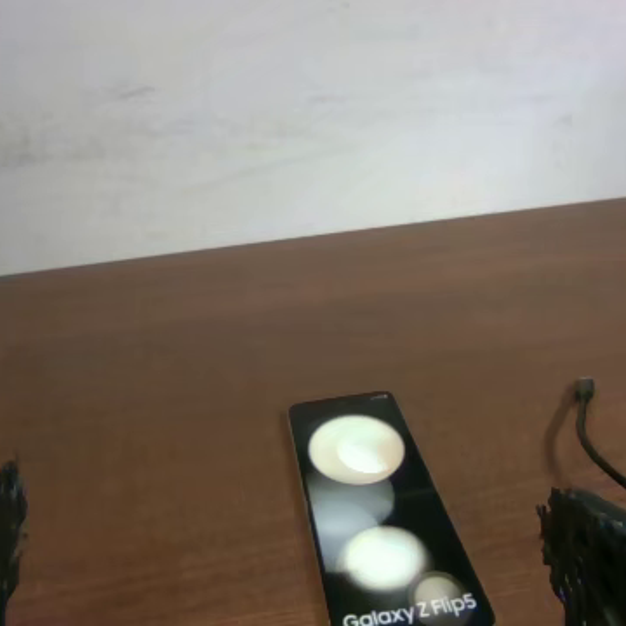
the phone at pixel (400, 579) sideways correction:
right: 5.1 centimeters
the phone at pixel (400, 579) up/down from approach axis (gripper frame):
down: 15.7 centimeters
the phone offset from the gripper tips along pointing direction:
11.2 centimeters
